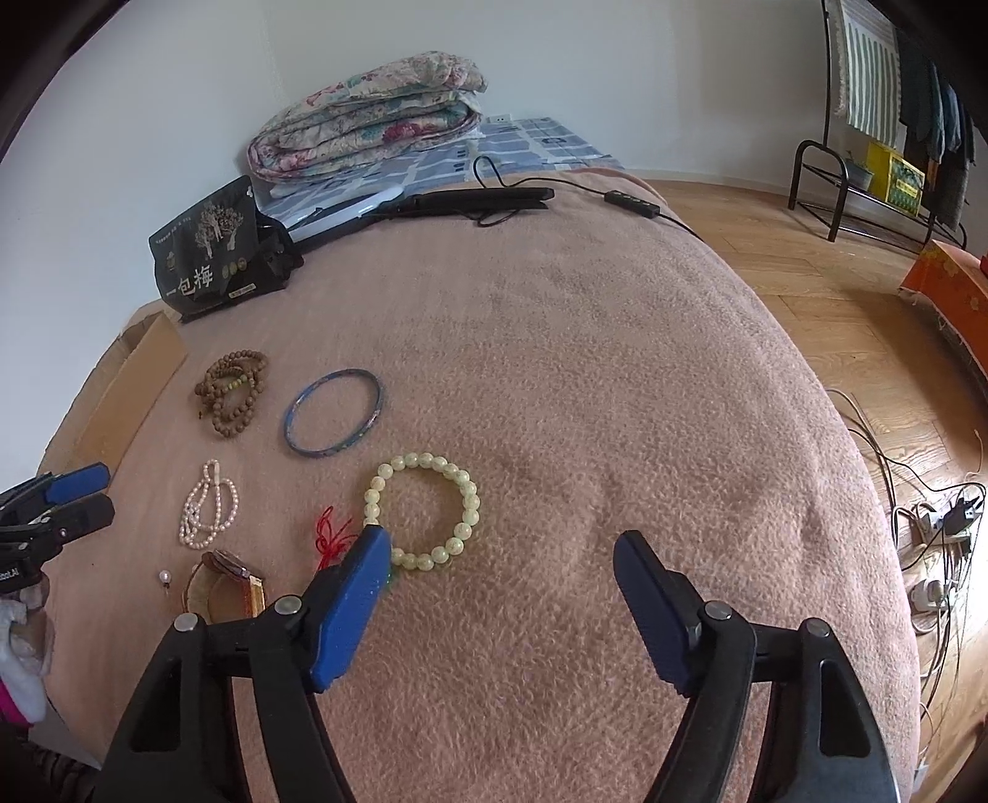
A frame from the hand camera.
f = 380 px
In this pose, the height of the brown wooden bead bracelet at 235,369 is 1.9 centimetres.
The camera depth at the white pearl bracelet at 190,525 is 18.9 centimetres.
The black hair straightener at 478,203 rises 2.4 centimetres from the bed.
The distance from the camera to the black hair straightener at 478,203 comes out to 38.8 centimetres.
